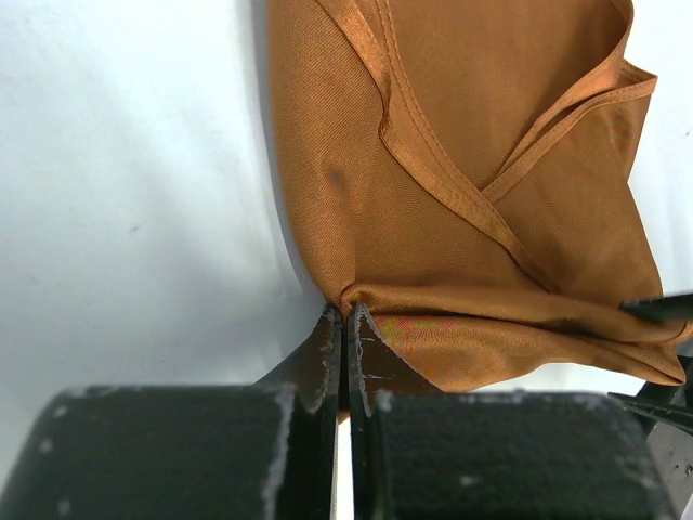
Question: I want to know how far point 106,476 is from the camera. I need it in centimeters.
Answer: 3.1 cm

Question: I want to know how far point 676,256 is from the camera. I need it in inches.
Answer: 13.9 in

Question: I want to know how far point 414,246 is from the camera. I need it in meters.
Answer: 0.174 m

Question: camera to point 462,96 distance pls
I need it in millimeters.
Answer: 179 mm

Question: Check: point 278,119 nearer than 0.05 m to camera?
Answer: no

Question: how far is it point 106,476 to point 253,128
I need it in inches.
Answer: 4.8 in

